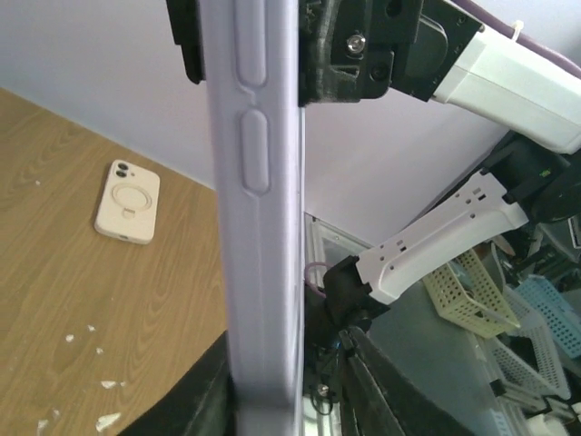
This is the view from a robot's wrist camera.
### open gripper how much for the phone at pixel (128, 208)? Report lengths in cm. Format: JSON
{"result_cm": 7.4}

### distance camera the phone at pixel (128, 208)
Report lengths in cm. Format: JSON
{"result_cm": 50.5}

